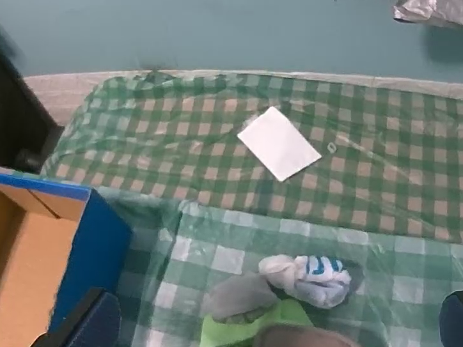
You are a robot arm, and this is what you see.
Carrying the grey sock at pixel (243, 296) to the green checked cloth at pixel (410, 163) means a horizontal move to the right in the frame.
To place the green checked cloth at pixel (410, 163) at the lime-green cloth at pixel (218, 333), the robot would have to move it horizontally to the left in the image.
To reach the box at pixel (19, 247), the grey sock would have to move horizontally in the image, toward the left.
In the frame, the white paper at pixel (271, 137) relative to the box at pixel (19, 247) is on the right.
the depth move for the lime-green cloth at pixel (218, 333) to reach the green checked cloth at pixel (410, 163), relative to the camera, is farther
